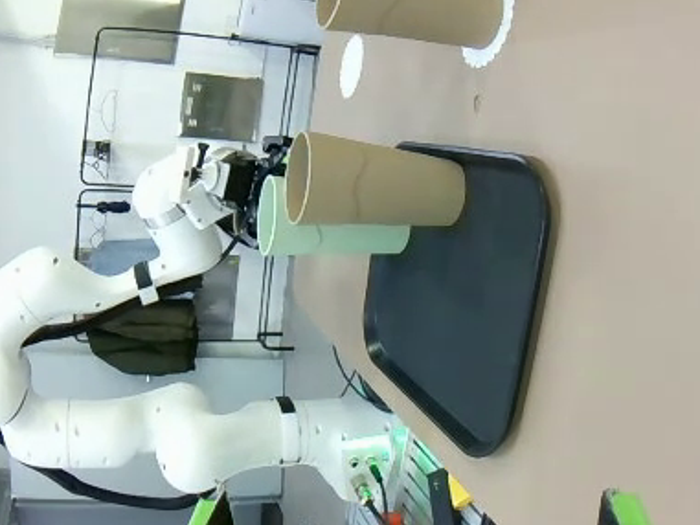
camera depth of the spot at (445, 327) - 0.65 m
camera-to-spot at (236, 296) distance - 4.56 m
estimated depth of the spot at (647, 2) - 0.40 m
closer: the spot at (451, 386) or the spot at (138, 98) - the spot at (451, 386)
